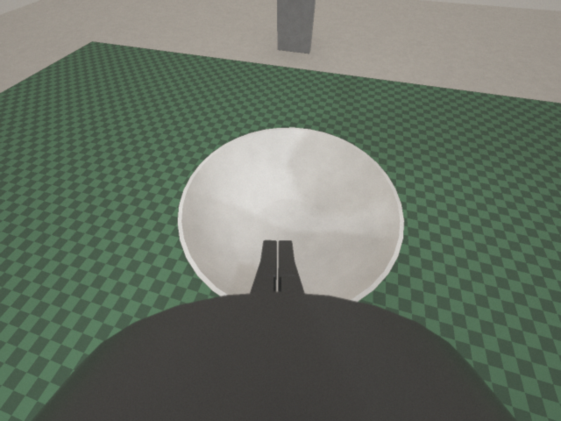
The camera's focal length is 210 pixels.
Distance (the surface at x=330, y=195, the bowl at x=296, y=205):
4.1 centimetres
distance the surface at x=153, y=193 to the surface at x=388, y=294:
28.7 centimetres
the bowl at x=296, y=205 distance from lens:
25.0 centimetres
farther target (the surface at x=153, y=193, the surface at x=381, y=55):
the surface at x=381, y=55
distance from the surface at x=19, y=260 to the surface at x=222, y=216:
21.3 centimetres
